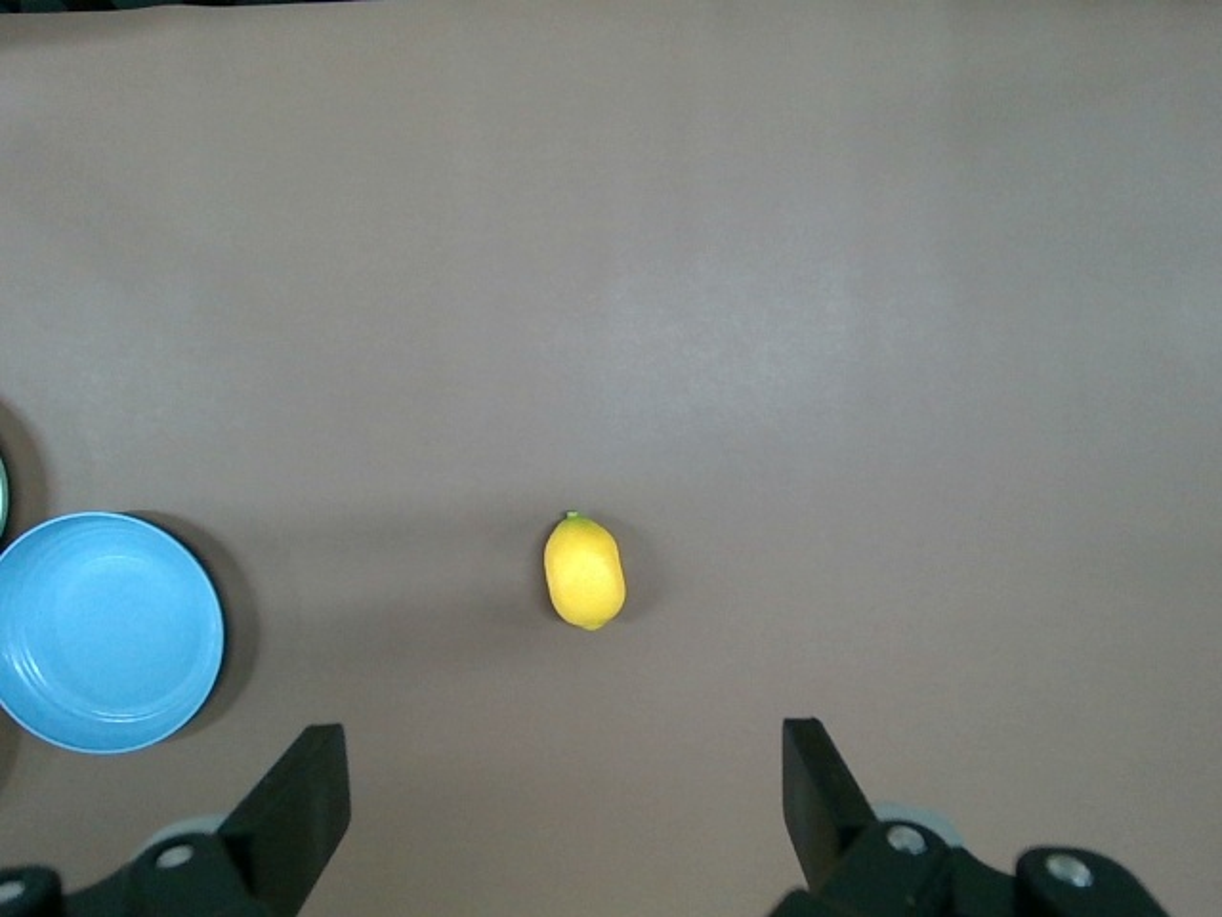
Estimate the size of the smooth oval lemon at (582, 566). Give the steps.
Actual size ≈ 9.4 cm
Opposite edges: (571, 512), (596, 630)
Size in the image = √((596 - 571)² + (630 - 512)²) = 121 px
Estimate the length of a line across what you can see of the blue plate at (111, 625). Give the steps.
Actual size ≈ 19.5 cm
Opposite edges: (111, 514), (111, 751)
Size in the image = 751 - 514 = 237 px
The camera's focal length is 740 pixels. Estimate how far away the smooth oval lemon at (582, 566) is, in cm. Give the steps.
Depth = focal length · actual size / size in the image = 740 · 9.4 / 121 = 57.5 cm
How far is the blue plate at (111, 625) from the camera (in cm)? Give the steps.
Depth = focal length · actual size / size in the image = 740 · 19.5 / 237 = 60.9 cm
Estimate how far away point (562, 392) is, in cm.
60.6
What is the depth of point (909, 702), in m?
0.62
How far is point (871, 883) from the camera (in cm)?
9.5
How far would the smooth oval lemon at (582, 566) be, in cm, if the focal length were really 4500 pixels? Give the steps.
Depth = focal length · actual size / size in the image = 4500 · 9.4 / 121 = 349.6 cm
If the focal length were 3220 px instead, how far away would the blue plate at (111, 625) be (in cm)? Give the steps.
Depth = focal length · actual size / size in the image = 3220 · 19.5 / 237 = 264.9 cm
